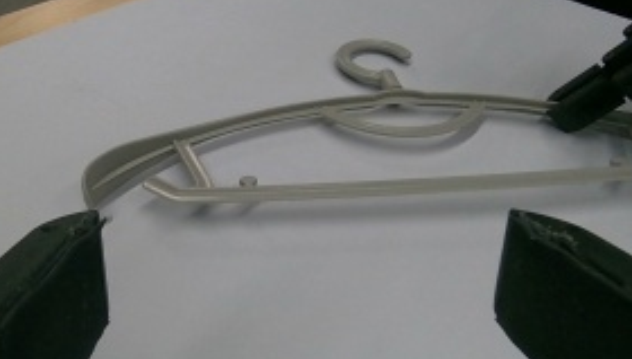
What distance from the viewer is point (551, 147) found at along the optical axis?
35.7 centimetres

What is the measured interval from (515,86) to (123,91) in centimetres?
30.1

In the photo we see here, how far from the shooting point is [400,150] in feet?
1.107

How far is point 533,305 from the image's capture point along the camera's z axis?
9.1 centimetres

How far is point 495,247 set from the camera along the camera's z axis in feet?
0.935

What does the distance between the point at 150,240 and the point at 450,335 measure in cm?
16.1

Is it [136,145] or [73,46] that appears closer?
[136,145]

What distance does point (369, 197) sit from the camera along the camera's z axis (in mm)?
302

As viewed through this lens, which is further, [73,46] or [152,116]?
[73,46]

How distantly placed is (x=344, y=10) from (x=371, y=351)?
1.123 ft

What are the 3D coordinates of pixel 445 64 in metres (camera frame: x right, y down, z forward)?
(0.103, -0.093, 0.422)

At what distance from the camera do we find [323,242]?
0.272 m

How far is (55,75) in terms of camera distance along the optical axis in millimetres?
356

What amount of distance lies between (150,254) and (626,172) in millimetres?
296

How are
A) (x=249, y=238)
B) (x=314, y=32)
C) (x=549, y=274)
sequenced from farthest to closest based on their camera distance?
(x=314, y=32), (x=249, y=238), (x=549, y=274)

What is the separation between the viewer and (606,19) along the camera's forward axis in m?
0.505

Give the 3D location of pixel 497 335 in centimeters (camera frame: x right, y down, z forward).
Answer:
(8.6, 7.5, 24.4)
